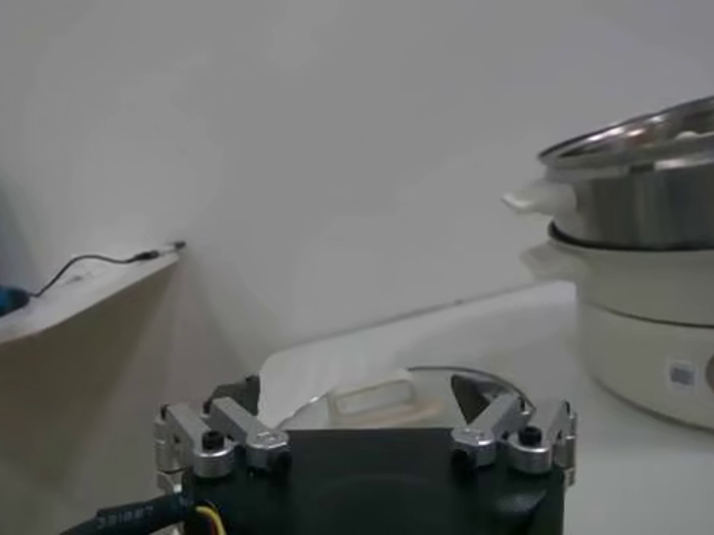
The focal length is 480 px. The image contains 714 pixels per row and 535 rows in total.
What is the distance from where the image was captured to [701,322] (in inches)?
13.07

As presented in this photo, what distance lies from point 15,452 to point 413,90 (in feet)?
3.227

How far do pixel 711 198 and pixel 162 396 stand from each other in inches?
32.42

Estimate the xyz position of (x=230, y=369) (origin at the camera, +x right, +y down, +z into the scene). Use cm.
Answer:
(-22.0, 17.8, 81.8)

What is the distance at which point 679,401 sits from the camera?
0.358 metres

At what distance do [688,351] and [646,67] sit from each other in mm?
499

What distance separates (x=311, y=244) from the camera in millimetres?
760

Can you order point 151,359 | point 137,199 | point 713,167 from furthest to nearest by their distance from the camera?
point 151,359, point 137,199, point 713,167

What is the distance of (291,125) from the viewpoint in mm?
720

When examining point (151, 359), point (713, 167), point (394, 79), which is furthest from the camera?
point (151, 359)

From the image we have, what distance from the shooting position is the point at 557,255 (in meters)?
0.419

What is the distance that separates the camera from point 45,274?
796mm

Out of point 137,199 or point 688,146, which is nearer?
point 688,146

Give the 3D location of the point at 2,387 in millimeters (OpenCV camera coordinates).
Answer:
(-668, 225, 851)

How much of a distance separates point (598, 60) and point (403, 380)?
0.534 meters

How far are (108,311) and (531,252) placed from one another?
69.3cm

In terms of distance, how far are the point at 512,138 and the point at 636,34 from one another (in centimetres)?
20.2

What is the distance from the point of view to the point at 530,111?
27.50 inches

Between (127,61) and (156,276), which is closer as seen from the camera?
(127,61)

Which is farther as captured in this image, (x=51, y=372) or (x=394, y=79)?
(x=51, y=372)

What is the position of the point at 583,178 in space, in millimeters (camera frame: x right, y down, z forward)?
(169, -67, 369)

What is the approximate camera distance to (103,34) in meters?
0.704

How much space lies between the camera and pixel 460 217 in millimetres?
739
